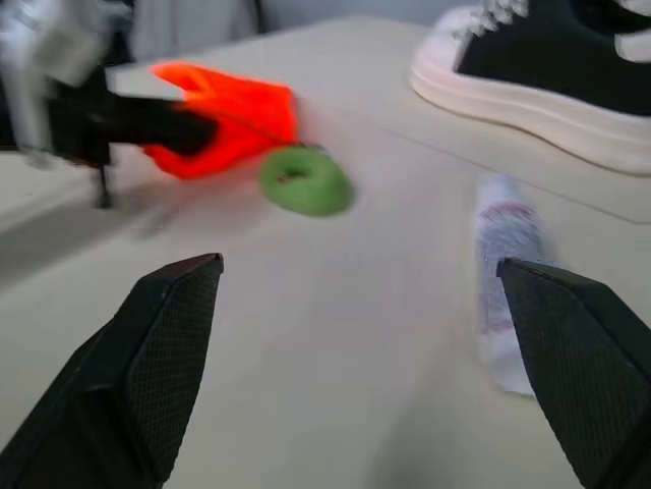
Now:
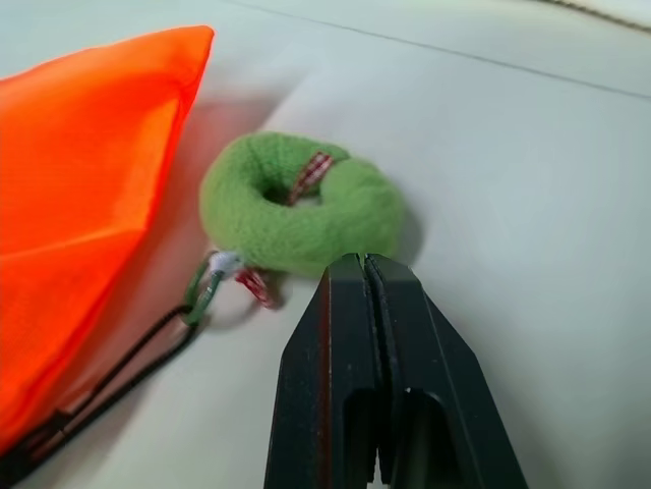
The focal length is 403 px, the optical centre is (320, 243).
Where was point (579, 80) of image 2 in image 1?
[526, 182]
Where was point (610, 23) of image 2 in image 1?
[558, 150]
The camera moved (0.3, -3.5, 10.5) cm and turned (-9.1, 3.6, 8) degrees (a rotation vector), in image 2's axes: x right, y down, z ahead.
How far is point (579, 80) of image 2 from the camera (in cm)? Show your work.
In image 1: (526, 182)
Lens distortion: small
Corrected for the turn = (526, 182) rotated by (9.1, -3.6, -8) degrees = (488, 90)
Shift in x = 488 - 579 = -91 px
Pixels from centre = 488 - 320 = 168 px
Depth = (focal length · move right - pixels from centre · move ahead) / shift = (403 · 0.3 - 168 · 10.5) / (-91) = (120.9 - 1764) / (-91) = -1643.1 / (-91) = 18.1 cm
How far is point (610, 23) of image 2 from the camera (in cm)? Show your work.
In image 1: (558, 150)
Lens distortion: small
Corrected for the turn = (558, 150) rotated by (9.1, -3.6, -8) degrees = (518, 52)
Shift in x = 518 - 610 = -92 px
Pixels from centre = 518 - 320 = 198 px
Depth = (focal length · move right - pixels from centre · move ahead) / shift = (403 · 0.3 - 198 · 10.5) / (-92) = (120.9 - 2079) / (-92) = -1958.1 / (-92) = 21.3 cm
